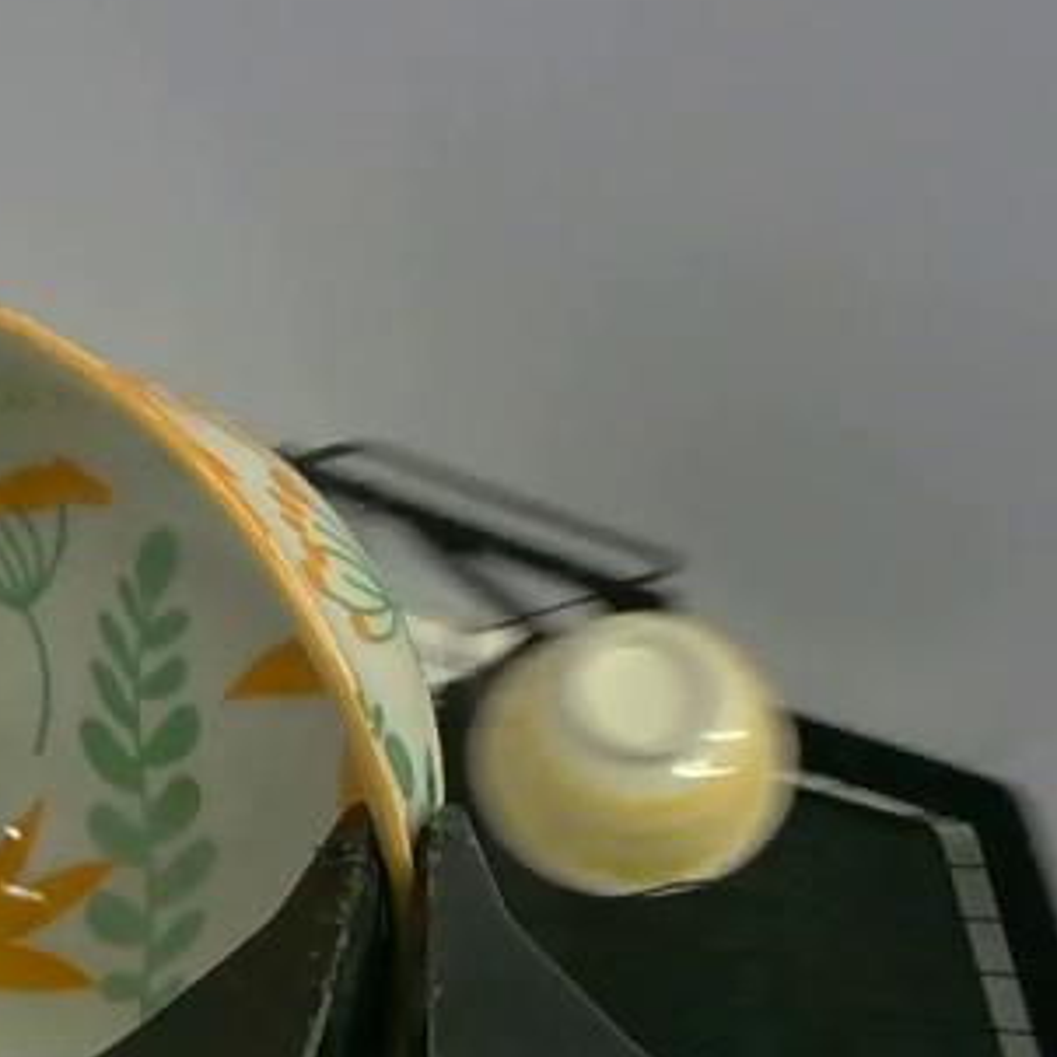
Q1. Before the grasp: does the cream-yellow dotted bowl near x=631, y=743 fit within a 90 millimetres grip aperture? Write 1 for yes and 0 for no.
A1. 0

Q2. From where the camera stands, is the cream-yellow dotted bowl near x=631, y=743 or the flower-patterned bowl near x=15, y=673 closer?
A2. flower-patterned bowl

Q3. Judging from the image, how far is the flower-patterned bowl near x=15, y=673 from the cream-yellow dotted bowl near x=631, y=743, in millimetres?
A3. 337

